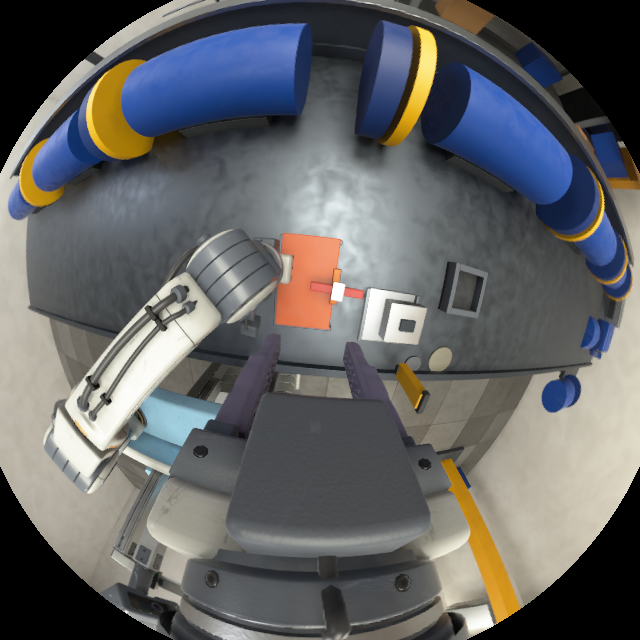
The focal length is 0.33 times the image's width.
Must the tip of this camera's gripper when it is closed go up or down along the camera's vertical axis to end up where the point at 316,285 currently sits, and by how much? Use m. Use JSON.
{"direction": "up", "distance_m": 0.091}

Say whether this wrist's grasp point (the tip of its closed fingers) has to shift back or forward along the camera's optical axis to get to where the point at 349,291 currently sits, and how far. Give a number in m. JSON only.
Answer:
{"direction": "forward", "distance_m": 0.257}

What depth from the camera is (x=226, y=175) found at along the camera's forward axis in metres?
0.422

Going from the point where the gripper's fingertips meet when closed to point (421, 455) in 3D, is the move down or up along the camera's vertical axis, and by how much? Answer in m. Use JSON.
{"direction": "down", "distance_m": 0.022}

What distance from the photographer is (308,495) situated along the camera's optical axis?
0.024 m

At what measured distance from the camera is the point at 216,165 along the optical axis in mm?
409

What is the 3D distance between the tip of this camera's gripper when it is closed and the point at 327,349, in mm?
414

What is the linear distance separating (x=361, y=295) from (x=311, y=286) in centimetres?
10.4

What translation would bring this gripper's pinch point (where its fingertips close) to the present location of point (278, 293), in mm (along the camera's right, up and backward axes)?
(-82, 78, -274)

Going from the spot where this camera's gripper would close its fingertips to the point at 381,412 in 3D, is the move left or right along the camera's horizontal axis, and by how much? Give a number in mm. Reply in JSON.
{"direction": "right", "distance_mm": 20}

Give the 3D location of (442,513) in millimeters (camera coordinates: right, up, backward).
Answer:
(32, -50, -32)

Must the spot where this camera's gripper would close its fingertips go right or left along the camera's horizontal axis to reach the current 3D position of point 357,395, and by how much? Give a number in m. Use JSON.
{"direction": "right", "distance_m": 0.027}

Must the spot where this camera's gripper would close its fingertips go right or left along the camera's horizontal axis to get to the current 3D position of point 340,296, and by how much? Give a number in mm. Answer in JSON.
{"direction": "right", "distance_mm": 46}

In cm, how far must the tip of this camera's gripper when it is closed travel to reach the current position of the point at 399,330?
37.1

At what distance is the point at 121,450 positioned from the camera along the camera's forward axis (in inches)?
10.70

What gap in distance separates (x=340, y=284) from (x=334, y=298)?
30mm

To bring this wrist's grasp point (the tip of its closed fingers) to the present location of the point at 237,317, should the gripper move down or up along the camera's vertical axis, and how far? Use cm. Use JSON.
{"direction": "up", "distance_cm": 2.4}

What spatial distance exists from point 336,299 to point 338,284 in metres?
0.030

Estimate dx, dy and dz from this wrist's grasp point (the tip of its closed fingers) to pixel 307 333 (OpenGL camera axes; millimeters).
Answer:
(-27, -14, -393)

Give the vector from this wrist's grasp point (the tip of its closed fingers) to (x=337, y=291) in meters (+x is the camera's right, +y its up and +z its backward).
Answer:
(0.040, 0.078, -0.246)
